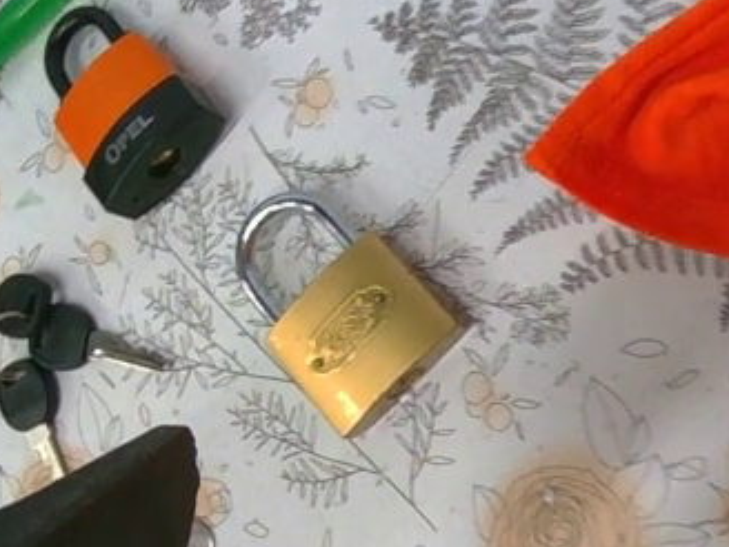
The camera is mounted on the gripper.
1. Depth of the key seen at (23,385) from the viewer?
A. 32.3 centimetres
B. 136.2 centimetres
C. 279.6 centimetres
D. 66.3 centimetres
A
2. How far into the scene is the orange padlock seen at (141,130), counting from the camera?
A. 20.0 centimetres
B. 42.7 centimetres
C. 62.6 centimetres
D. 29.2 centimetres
D
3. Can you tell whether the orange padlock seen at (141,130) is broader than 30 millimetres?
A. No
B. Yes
B
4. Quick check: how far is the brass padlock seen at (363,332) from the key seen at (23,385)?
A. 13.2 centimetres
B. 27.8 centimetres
A
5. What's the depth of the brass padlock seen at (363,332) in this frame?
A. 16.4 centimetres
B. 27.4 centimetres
B
